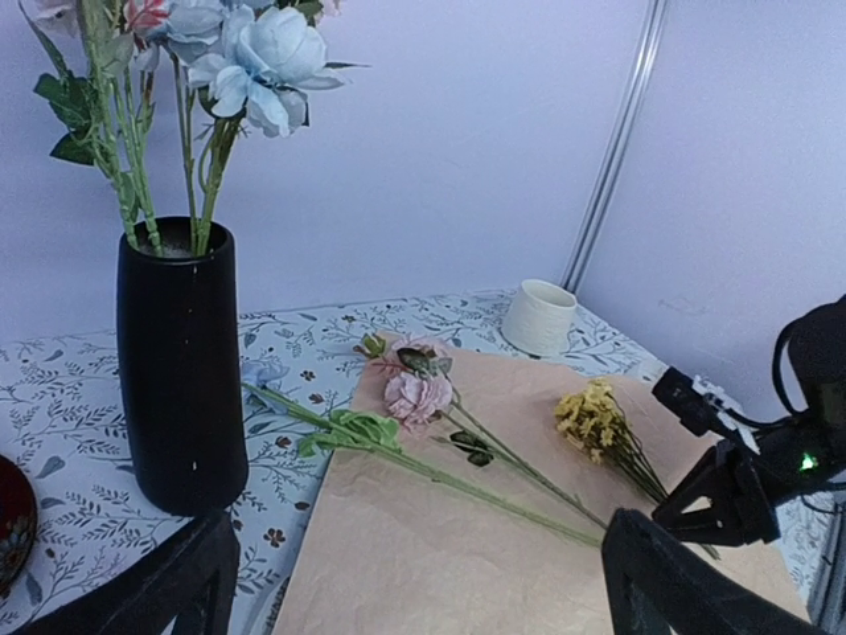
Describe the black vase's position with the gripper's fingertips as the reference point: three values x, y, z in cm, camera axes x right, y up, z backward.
(-13.1, 5.1, -12.7)
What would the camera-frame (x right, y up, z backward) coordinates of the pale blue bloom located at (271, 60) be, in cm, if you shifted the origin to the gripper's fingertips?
(-7.1, 17.2, -9.1)
